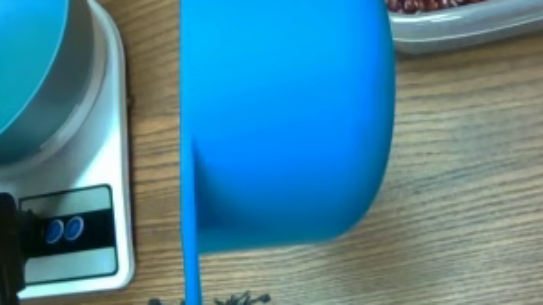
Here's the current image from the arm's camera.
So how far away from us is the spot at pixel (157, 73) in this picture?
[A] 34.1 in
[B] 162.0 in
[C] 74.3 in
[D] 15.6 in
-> [D]
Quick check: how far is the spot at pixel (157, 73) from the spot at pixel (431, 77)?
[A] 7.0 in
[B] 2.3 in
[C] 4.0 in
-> [A]
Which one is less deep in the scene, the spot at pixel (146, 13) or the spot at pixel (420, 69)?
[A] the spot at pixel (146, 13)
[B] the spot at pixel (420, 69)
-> [B]
